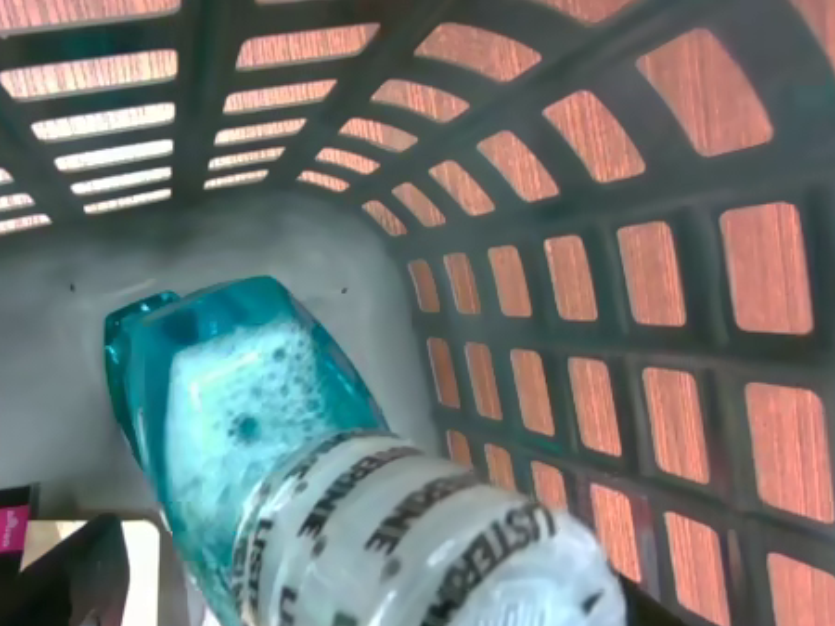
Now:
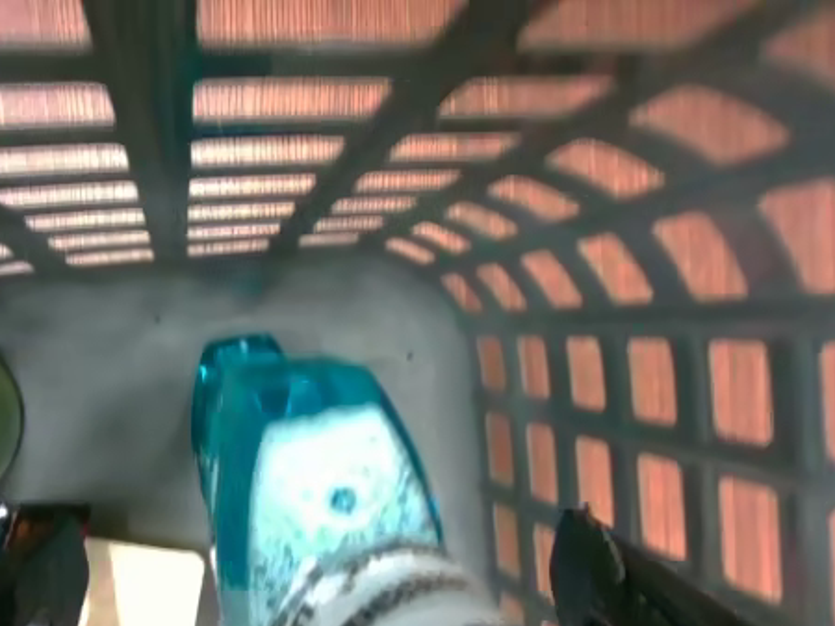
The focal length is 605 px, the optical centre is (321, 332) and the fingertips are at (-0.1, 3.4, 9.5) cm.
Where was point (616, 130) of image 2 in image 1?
[472, 9]
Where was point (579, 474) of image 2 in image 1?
[518, 388]
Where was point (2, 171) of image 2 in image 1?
out of view
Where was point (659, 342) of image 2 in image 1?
[572, 240]
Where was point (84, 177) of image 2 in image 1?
out of view
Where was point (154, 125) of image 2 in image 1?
out of view
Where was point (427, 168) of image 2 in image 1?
[296, 80]
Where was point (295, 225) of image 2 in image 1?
[185, 165]
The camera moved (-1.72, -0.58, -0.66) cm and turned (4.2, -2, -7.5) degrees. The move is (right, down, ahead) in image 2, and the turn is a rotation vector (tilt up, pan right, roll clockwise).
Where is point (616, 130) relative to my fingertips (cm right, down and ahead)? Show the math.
Same point in image 1: (472, 9)
Lens distortion: small
Without the rotation = (472, 9) rotated by (-4.2, 2, 7.5) degrees = (526, 84)
Disparity in x = 526 - 616 = -90 px
Pixels from centre = 526 - 321 = 205 px
Depth = (focal length · move right - pixels from centre · move ahead) / disparity = (605 · (-1.72) - 205 · (-0.66)) / (-90) = (-1040.6 - (-135.3)) / (-90) = -905.3 / (-90) = 10.1 cm
Right of the camera = (x - centre x) · depth / focal length = (616 - 321) · 10.1 / 605 = 4.9 cm
Down from the camera = (y - centre y) · depth / focal length = (130 - 332) · 10.1 / 605 = -3.4 cm
From the fingertips = (right, down, depth) - fingertips = (4.9, -3.4, 10.1) - (-0.1, 3.4, 9.5) = (5.0, -6.8, 0.6) cm
Would closing now pinch that exact spot? no
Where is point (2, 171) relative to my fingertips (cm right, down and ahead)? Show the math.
Same point in image 1: out of view, so can't triangulate
Depth ≈ 9.7 cm
Right of the camera = (x - centre x) · depth / focal length = (2 - 321) · 9.7 / 605 = -5.1 cm
Down from the camera = (y - centre y) · depth / focal length = (171 - 332) · 9.7 / 605 = -2.6 cm
From the fingertips = (right, down, depth) - fingertips = (-5.1, -2.6, 9.7) - (-0.1, 3.4, 9.5) = (-5.0, -6.0, 0.2) cm
Would closing now pinch that exact spot? no
